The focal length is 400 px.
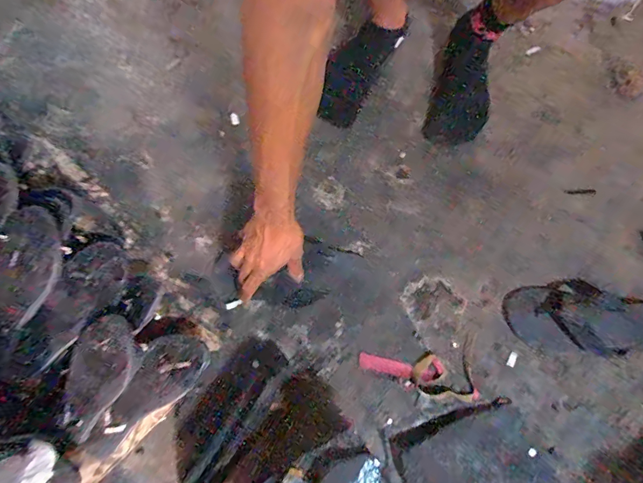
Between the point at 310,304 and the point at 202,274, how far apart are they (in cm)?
19.8

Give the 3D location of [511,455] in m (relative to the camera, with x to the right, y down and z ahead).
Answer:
(0.315, 0.355, 0.657)

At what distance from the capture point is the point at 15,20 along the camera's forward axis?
0.749 metres

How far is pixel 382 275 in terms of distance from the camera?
27.83 inches

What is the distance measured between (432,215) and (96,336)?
0.589m

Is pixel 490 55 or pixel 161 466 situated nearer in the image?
pixel 161 466

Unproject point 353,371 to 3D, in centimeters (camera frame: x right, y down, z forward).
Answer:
(5.3, 21.7, 66.3)

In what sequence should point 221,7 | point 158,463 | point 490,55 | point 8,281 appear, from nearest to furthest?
point 8,281
point 158,463
point 490,55
point 221,7

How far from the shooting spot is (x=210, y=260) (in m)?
0.705

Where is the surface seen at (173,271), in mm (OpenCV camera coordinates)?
(-256, 53, 683)

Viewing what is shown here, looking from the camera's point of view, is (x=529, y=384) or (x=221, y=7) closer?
(x=529, y=384)

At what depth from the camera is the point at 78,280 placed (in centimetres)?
60.9

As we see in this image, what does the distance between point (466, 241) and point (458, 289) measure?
8.7 cm

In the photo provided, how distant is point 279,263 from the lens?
576 millimetres

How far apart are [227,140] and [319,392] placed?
484 millimetres

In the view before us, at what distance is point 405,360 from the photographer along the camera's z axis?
0.661m

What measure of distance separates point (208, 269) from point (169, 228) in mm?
100

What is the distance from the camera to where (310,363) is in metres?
0.664

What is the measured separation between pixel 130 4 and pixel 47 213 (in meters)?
0.467

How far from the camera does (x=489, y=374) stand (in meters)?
0.681

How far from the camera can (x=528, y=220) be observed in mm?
728

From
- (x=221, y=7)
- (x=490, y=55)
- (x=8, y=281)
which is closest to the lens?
(x=8, y=281)

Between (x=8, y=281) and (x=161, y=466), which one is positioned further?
(x=161, y=466)
